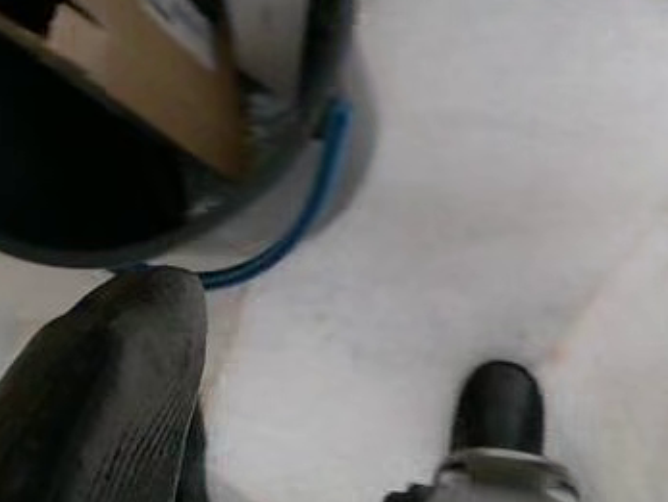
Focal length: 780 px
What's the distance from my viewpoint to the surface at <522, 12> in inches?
approximately 24.8 inches
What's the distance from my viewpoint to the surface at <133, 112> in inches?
approximately 19.5 inches
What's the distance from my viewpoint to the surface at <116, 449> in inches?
approximately 2.7 inches
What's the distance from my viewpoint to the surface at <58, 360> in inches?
approximately 2.8 inches
